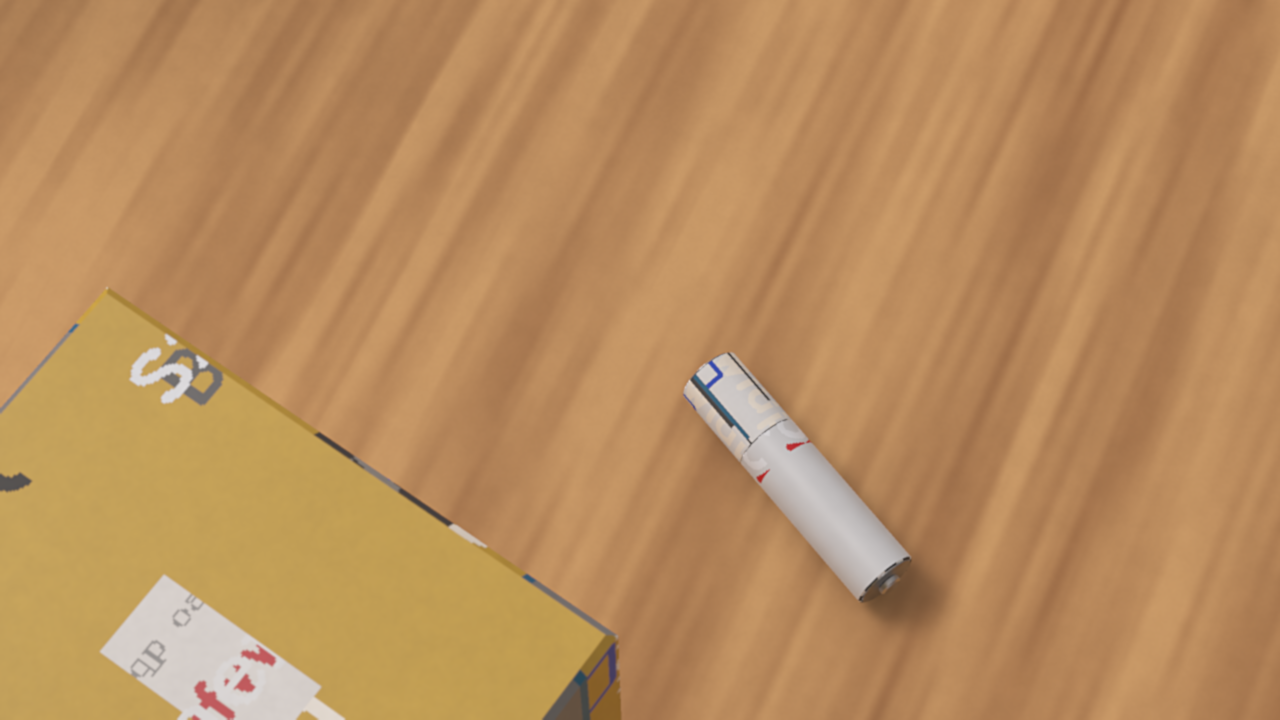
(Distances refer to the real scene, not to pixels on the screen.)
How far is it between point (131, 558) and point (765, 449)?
7.19 inches

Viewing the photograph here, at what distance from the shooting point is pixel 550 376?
430mm

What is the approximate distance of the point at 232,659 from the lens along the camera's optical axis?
23.9 cm

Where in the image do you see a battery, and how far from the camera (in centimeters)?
(797, 477), 41.1 centimeters

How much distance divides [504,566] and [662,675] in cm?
17.0

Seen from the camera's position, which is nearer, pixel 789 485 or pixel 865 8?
pixel 789 485

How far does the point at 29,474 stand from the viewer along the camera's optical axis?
246mm

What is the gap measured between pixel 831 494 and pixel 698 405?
0.026 m

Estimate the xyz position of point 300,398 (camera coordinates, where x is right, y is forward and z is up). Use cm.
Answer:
(-5.4, 42.8, -0.6)

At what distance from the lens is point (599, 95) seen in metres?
0.451

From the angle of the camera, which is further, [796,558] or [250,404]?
[796,558]

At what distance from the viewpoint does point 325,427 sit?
0.426m

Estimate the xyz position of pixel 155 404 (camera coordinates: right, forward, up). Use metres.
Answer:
(-0.045, 0.249, -0.004)

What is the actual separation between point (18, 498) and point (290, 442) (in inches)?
0.99

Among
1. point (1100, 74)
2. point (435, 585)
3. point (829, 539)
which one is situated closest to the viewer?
point (435, 585)

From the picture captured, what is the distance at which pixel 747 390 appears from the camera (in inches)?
16.43

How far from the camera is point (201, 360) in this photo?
0.824 ft

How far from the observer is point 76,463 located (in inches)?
9.72
